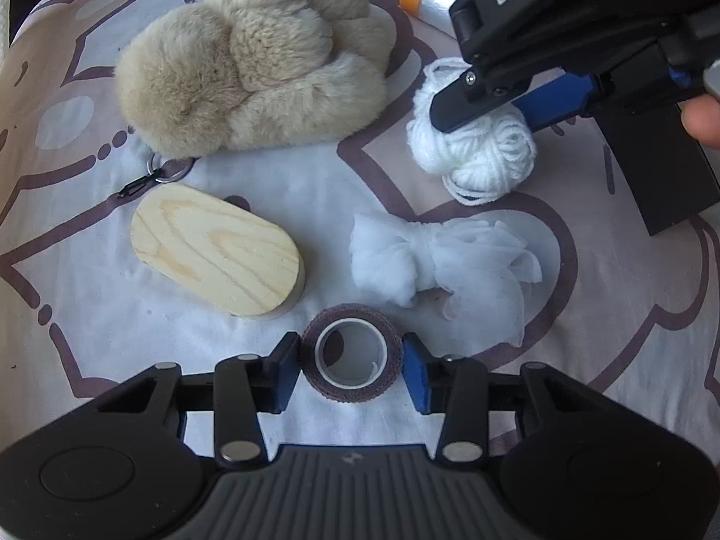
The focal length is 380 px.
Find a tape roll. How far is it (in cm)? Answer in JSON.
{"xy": [350, 344], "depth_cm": 17.3}
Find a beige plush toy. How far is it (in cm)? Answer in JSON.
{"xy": [277, 60], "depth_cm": 15.2}
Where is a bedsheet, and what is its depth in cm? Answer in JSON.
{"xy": [647, 319], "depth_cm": 17.9}
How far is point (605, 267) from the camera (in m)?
0.187
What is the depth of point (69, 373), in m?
0.168
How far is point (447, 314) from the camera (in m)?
0.178
